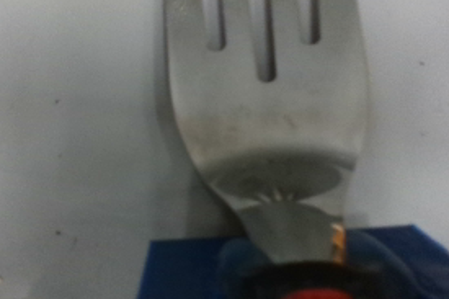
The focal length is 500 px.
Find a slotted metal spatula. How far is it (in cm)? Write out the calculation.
Pixel: (271, 126)
Edges: (175, 115), (366, 106)
Span in pixels = √((366 − 175)² + (115 − 106)²) = 191 px
Physical span ≈ 3.9 cm
Distance = focal length × physical span / span in pixels = 500 × 3.9 / 191 = 10.2 cm
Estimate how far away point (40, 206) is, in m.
0.11
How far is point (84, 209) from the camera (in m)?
0.11
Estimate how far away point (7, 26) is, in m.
0.11
